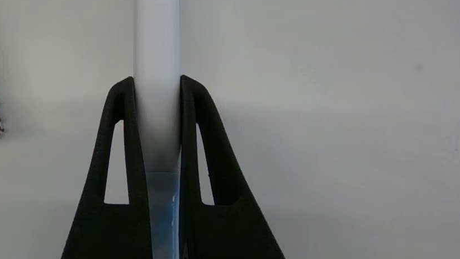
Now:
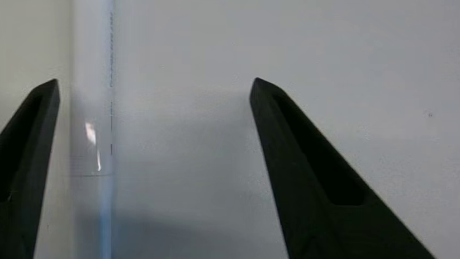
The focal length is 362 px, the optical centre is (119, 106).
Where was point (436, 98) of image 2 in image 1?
[429, 53]
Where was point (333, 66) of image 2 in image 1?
[328, 29]
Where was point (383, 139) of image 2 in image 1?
[376, 94]
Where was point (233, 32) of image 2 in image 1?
[231, 4]
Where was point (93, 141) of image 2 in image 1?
moved
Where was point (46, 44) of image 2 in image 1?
[63, 28]
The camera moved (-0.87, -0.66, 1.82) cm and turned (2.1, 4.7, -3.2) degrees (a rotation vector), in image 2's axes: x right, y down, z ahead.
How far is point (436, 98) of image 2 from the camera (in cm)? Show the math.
In image 1: (429, 53)
Lens distortion: small
Corrected for the turn = (429, 53) rotated by (-2.1, -4.7, 3.2) degrees = (382, 85)
Disparity in x = 382 - 436 = -54 px
Pixels from centre = 382 - 119 = 263 px
Depth = (focal length * move right - pixels from centre * move ahead) / disparity = (362 * (-0.87) - 263 * 1.82) / (-54) = (-314.94 - 478.66) / (-54) = -793.6 / (-54) = 14.7 cm
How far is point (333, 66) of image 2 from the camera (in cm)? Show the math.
In image 1: (328, 29)
Lens distortion: small
Corrected for the turn = (328, 29) rotated by (-2.1, -4.7, 3.2) degrees = (292, 56)
Disparity in x = 292 - 333 = -41 px
Pixels from centre = 292 - 119 = 173 px
Depth = (focal length * move right - pixels from centre * move ahead) / disparity = (362 * (-0.87) - 173 * 1.82) / (-41) = (-314.94 - 314.86) / (-41) = -629.8 / (-41) = 15.4 cm
